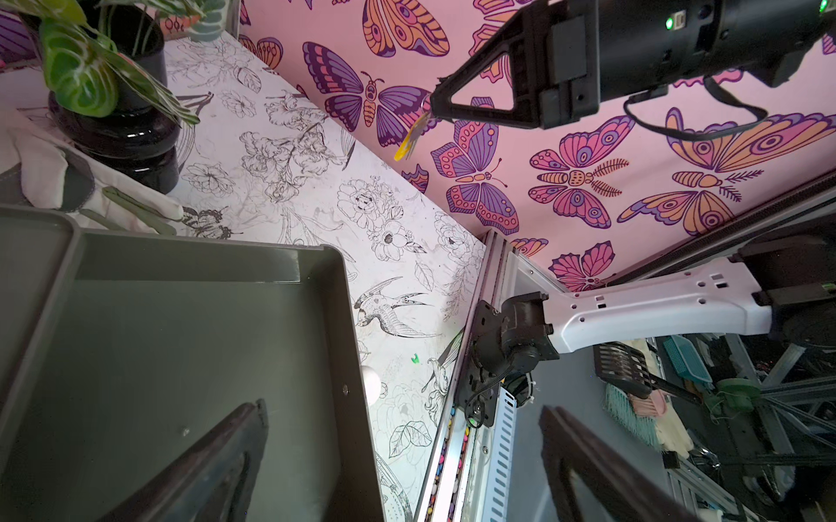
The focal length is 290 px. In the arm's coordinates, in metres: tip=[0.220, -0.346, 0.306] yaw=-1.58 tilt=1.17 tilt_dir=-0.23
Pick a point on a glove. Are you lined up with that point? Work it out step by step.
Glove: at (65, 182)
Going straight down, the gripper lands at: (304, 459)
Gap right in the picture ≈ -0.281 m
Gap up in the picture ≈ 0.233 m
Picture right, in the arm's axes = (cos(yaw), sin(yaw)) = (cos(-1.58), sin(-1.58)) = (-0.009, -1.000)
Picture up, in the arm's axes = (-sin(yaw), cos(yaw)) = (1.000, -0.009)
Move = gap right × picture right + gap up × picture up = -0.281 × (-0.009, -1.000) + 0.233 × (1.000, -0.009) = (0.236, 0.279) m
Goal = tip + move = (0.220, -0.346) + (0.236, 0.279) = (0.456, -0.067) m
Distance to move = √(0.236² + 0.279²) = 0.365 m
Lined up (within 0.02 m)? 0.365 ≥ 0.02, so no
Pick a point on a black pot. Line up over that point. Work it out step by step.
Black pot: at (132, 138)
Going straight down, the gripper lands at: (304, 459)
Gap right in the picture ≈ -0.224 m
Gap up in the picture ≈ 0.262 m
Picture right, in the arm's axes = (cos(yaw), sin(yaw)) = (cos(-1.58), sin(-1.58)) = (-0.009, -1.000)
Picture up, in the arm's axes = (-sin(yaw), cos(yaw)) = (1.000, -0.009)
Move = gap right × picture right + gap up × picture up = -0.224 × (-0.009, -1.000) + 0.262 × (1.000, -0.009) = (0.264, 0.222) m
Goal = tip + move = (0.220, -0.346) + (0.264, 0.222) = (0.484, -0.124) m
Distance to move = √(0.264² + 0.222²) = 0.345 m
Already lined up (within 0.02 m)? 0.345 ≥ 0.02, so no
